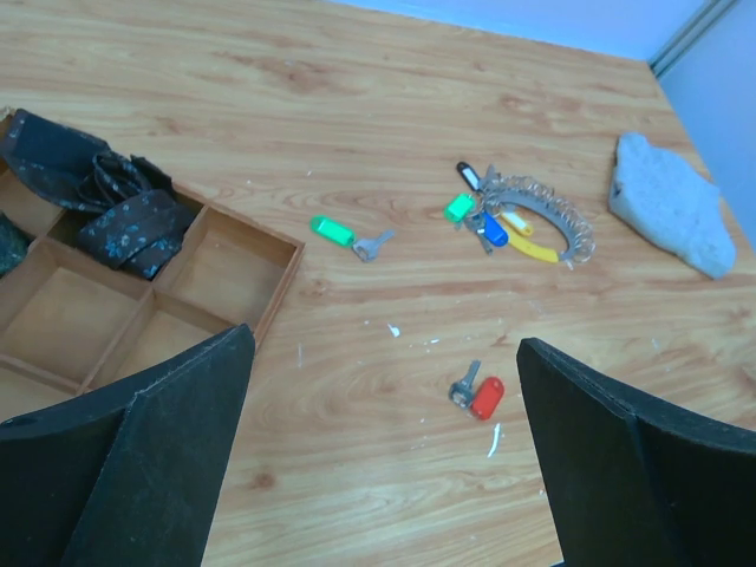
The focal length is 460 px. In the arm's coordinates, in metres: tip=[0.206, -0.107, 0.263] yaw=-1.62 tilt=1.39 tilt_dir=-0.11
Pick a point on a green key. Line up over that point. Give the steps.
Green key: at (328, 229)
Where the gripper would land: (282, 459)
Offset right in the picture ≈ 0.016 m
Offset up in the picture ≈ 0.218 m
Picture right, in the arm's axes = (cos(yaw), sin(yaw)) = (cos(-1.62), sin(-1.62)) = (-0.049, -0.999)
Picture up, in the arm's axes = (-sin(yaw), cos(yaw)) = (0.999, -0.049)
Move = offset right · picture right + offset up · picture up = 0.016 · (-0.049, -0.999) + 0.218 · (0.999, -0.049) = (0.217, -0.027) m
Target = tip + move = (0.206, -0.107) + (0.217, -0.027) = (0.423, -0.134) m
Length of the move = √(0.217² + (-0.027)²) = 0.219 m
Lined up to begin with (within 0.02 m)? 0.219 ≥ 0.02, so no
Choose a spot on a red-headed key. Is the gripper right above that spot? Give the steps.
Red-headed key: at (489, 392)
Where the gripper would land: (282, 459)
Offset right in the picture ≈ 0.187 m
Offset up in the picture ≈ 0.073 m
Picture right, in the arm's axes = (cos(yaw), sin(yaw)) = (cos(-1.62), sin(-1.62)) = (-0.049, -0.999)
Picture up, in the arm's axes = (-sin(yaw), cos(yaw)) = (0.999, -0.049)
Move = offset right · picture right + offset up · picture up = 0.187 · (-0.049, -0.999) + 0.073 · (0.999, -0.049) = (0.064, -0.190) m
Target = tip + move = (0.206, -0.107) + (0.064, -0.190) = (0.270, -0.297) m
Length of the move = √(0.064² + (-0.190)²) = 0.200 m
Lined up (within 0.02 m)? 0.200 ≥ 0.02, so no
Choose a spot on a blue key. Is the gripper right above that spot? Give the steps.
Blue key: at (494, 230)
Where the gripper would land: (282, 459)
Offset right in the picture ≈ 0.205 m
Offset up in the picture ≈ 0.262 m
Picture right, in the arm's axes = (cos(yaw), sin(yaw)) = (cos(-1.62), sin(-1.62)) = (-0.049, -0.999)
Picture up, in the arm's axes = (-sin(yaw), cos(yaw)) = (0.999, -0.049)
Move = offset right · picture right + offset up · picture up = 0.205 · (-0.049, -0.999) + 0.262 · (0.999, -0.049) = (0.252, -0.218) m
Target = tip + move = (0.206, -0.107) + (0.252, -0.218) = (0.458, -0.325) m
Length of the move = √(0.252² + (-0.218)²) = 0.333 m
Lined up (within 0.02 m)? 0.333 ≥ 0.02, so no
